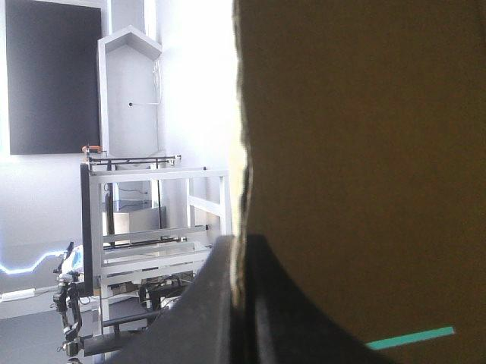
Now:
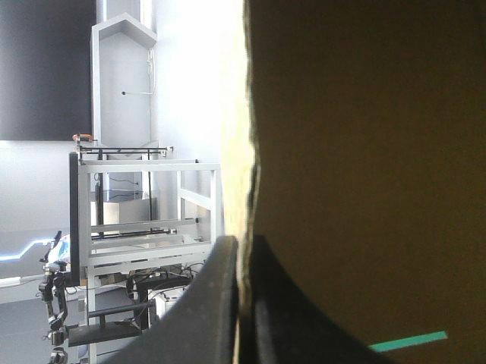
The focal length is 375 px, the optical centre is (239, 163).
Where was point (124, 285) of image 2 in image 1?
[136, 294]
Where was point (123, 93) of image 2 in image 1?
[130, 104]
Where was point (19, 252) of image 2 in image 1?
[31, 264]
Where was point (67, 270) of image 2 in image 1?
[81, 280]
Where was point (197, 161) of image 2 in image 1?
[205, 168]
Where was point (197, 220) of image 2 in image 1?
[206, 227]
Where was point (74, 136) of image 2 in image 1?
[84, 148]
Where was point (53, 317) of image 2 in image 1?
[68, 327]
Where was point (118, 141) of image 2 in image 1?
[126, 151]
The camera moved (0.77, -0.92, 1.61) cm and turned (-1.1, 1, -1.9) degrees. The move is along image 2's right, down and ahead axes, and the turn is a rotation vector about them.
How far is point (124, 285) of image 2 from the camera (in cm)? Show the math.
In image 1: (136, 294)
Lens distortion: small
With the camera's turn undone = (136, 294) rotated by (1.1, -1, 1.9) degrees = (125, 283)
Parallax in y = 283 - 285 = -2 px, too small to triangulate
Estimated depth: about 250.4 cm
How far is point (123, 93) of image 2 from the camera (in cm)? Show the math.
In image 1: (130, 104)
Lens distortion: small
With the camera's turn undone = (130, 104) rotated by (1.1, -1, 1.9) degrees = (125, 93)
Parallax in x = 125 - 123 = 2 px, too small to triangulate
Estimated depth: about 373.5 cm
